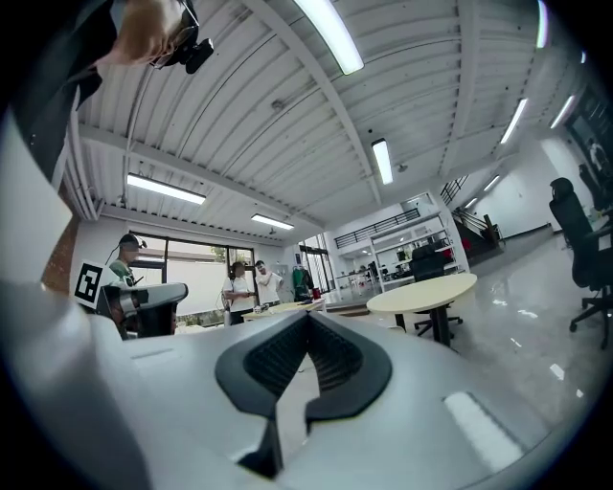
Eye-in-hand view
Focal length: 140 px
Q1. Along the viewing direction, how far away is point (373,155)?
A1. 2.24 meters

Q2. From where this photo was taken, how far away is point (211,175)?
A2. 1.81 meters

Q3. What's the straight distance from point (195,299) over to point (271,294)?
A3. 2.11 meters

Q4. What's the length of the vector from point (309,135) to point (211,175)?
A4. 1.55 meters

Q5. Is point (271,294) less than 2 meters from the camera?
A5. Nope

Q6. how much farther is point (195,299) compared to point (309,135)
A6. 1.20 meters

